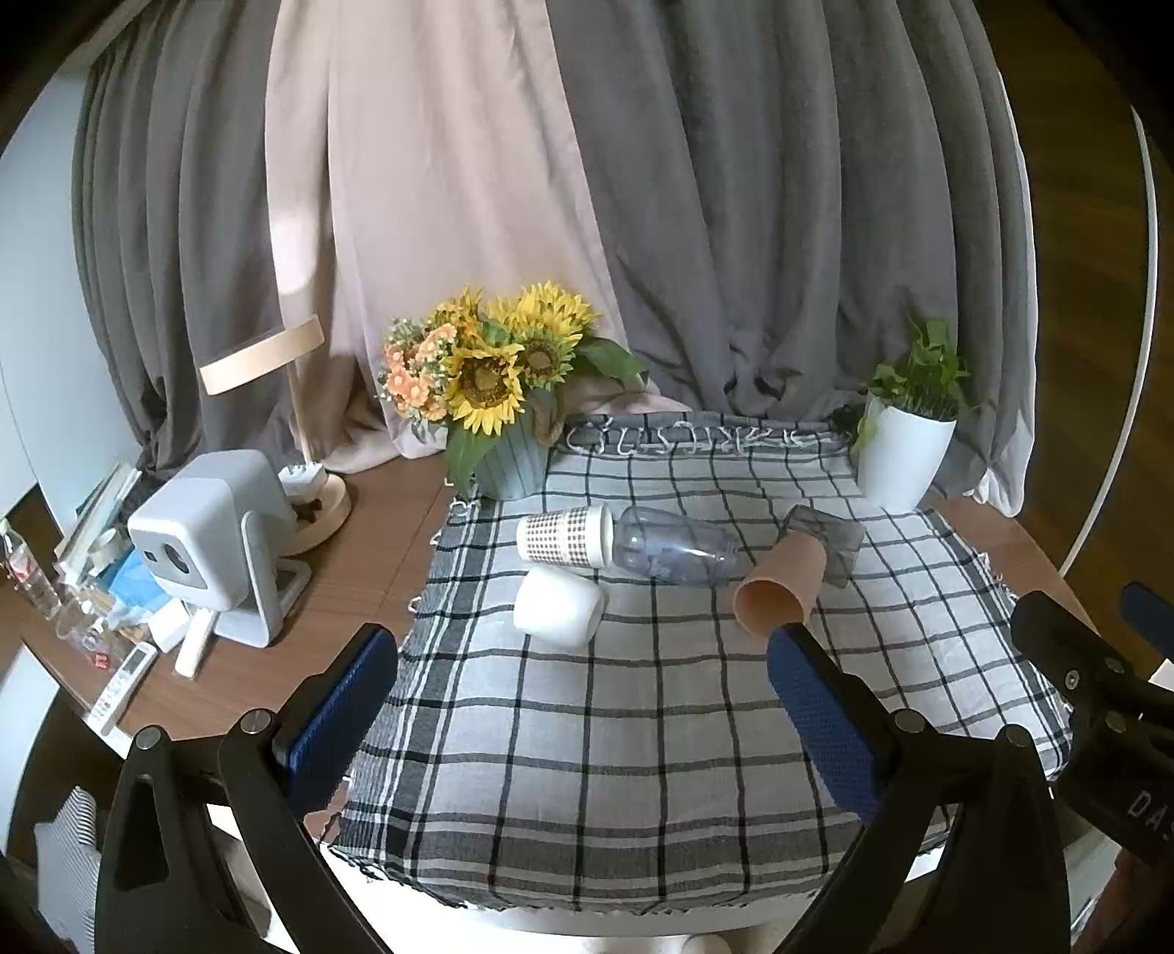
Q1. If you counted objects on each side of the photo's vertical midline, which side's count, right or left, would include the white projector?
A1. Left

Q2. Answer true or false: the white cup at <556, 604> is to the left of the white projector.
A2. False

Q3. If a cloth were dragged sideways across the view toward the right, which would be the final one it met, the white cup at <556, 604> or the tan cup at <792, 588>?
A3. The tan cup

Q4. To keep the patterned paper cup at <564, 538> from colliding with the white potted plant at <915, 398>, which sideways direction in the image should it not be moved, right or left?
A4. Right

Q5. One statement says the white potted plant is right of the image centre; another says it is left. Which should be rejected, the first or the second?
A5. The second

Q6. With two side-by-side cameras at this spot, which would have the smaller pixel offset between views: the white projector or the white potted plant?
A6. The white potted plant

